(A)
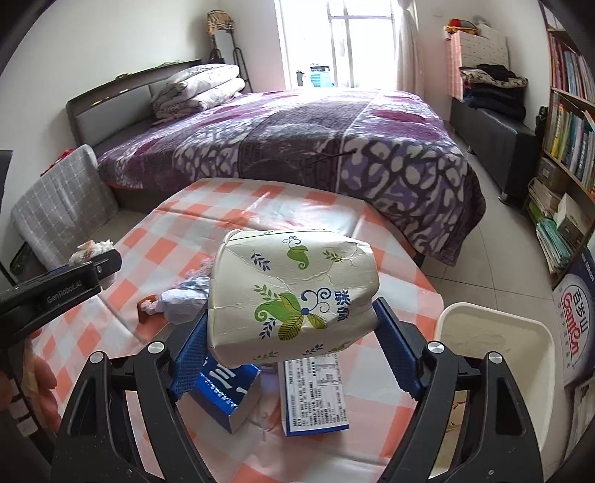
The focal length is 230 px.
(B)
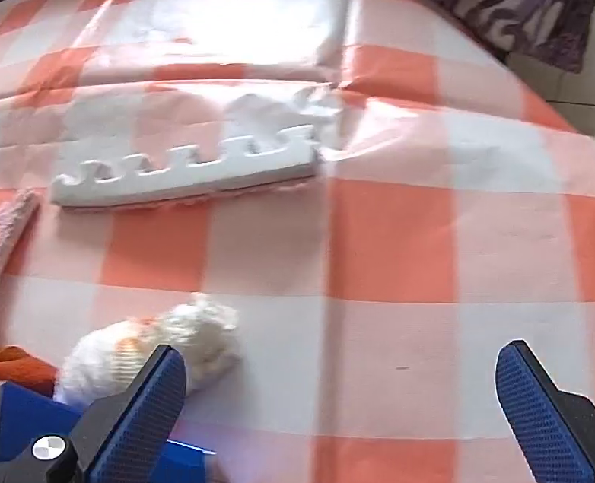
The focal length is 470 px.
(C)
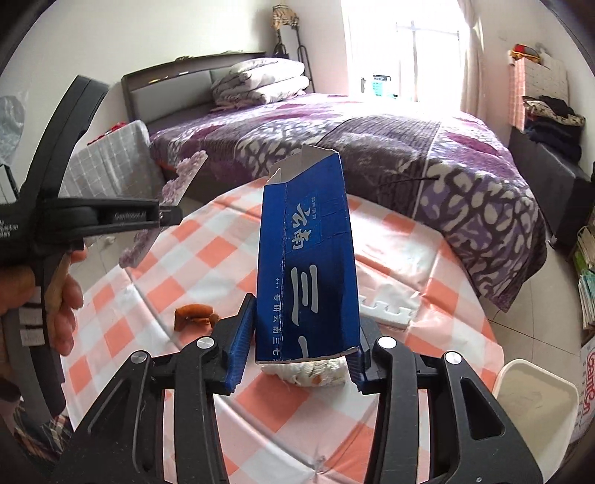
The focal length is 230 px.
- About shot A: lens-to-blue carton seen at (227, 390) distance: 16.7 centimeters
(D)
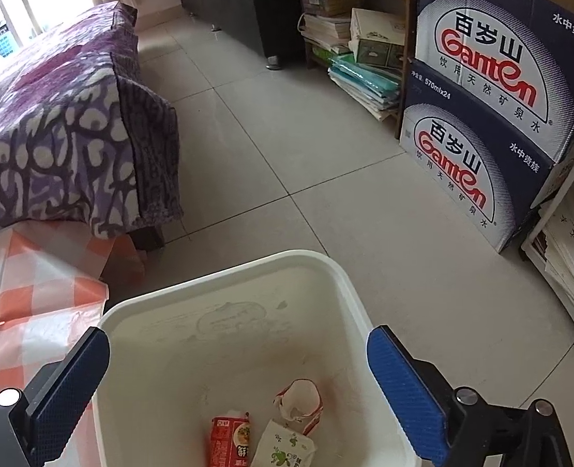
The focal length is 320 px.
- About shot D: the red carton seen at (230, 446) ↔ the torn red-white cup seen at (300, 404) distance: 11.0 centimeters
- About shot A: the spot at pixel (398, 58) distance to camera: 146.4 centimeters
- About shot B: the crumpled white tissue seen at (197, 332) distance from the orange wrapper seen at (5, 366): 10.3 centimeters
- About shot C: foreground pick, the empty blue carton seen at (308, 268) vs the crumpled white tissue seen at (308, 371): the empty blue carton
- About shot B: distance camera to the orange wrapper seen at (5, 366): 18.3 centimeters
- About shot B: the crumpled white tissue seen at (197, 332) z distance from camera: 17.1 centimeters
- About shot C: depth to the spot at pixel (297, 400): 18.7 centimeters
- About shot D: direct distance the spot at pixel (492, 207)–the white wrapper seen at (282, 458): 55.2 centimeters
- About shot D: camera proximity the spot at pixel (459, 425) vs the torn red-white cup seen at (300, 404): the spot at pixel (459, 425)
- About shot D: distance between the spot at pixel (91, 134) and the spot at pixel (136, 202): 12.0 centimeters
